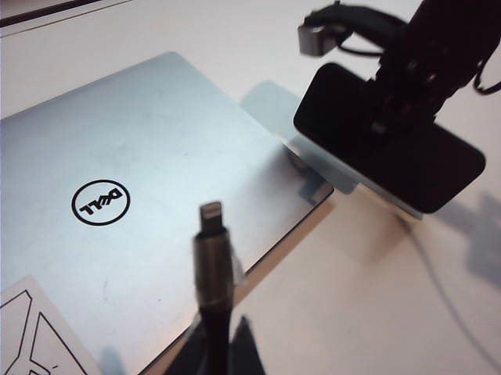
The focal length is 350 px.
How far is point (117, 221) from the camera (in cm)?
26.2
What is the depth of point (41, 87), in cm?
34.1
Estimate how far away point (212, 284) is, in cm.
7.9
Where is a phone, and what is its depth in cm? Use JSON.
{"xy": [387, 149], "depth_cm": 31.3}
